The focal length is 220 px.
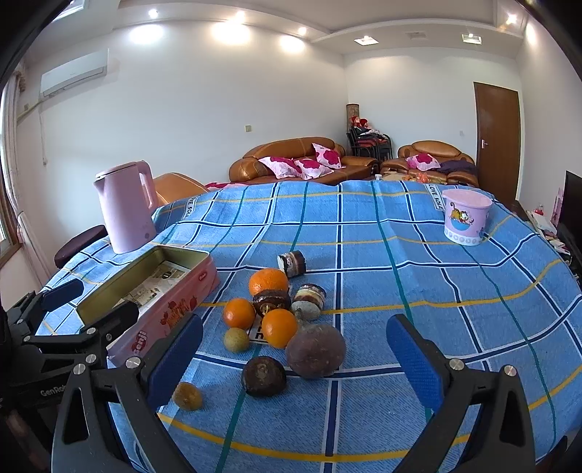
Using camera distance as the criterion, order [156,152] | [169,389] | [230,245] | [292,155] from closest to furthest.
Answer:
[169,389]
[230,245]
[156,152]
[292,155]

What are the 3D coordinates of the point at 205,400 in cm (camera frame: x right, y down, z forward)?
(-7.8, 13.3, 15.5)

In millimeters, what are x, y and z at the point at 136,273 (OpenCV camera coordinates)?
(-270, 40, 314)

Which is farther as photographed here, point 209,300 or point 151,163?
point 151,163

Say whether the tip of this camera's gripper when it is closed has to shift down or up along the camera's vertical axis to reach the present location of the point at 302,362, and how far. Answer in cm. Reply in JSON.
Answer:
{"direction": "down", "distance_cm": 4.9}

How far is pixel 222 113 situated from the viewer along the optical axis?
2253mm

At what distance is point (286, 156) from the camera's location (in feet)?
9.02

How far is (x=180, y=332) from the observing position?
0.09 meters

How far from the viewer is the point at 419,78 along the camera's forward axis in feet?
8.60

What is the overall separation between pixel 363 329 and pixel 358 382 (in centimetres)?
6.1

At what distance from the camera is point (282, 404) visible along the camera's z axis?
0.15m

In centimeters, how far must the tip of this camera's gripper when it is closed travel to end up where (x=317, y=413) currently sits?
9.5

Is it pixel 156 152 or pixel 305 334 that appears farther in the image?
pixel 156 152

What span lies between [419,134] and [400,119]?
1.517ft

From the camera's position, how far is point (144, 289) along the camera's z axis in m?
0.31

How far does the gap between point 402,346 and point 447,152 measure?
12.903 feet

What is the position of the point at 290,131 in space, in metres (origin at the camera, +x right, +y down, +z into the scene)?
(-0.049, -1.807, 3.047)

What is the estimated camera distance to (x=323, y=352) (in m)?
0.15

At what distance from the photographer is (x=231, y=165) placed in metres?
2.57

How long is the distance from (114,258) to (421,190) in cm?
75.2

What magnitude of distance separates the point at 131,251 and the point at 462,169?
12.229 ft

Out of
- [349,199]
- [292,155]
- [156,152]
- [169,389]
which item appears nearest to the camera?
[169,389]

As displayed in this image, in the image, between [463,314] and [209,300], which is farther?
[209,300]

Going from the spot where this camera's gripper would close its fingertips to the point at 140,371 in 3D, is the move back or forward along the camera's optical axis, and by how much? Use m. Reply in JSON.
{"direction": "back", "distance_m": 0.072}

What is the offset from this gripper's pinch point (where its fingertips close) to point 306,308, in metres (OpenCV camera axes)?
(0.012, 0.022, 0.093)

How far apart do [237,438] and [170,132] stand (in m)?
2.62

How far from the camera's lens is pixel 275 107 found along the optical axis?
273.2 centimetres
